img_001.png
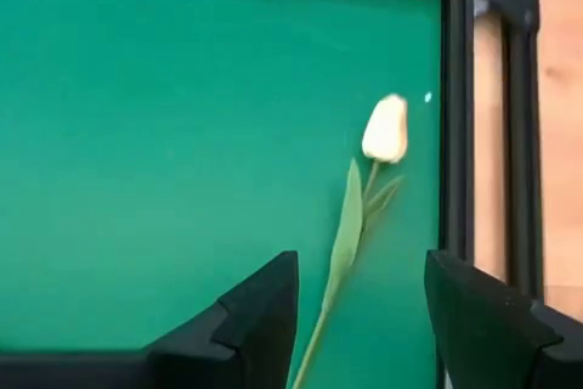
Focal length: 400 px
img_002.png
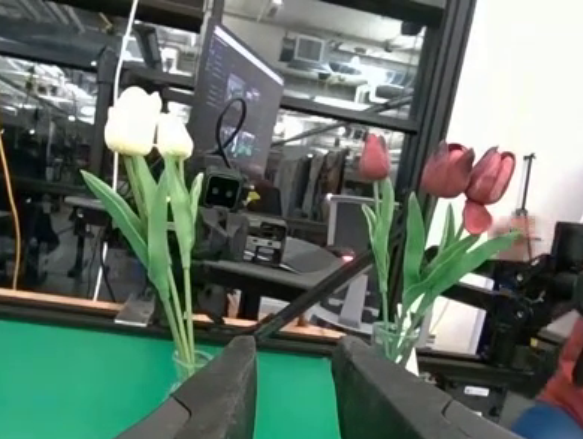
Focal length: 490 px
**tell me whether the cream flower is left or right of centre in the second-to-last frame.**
right

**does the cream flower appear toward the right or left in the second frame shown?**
left

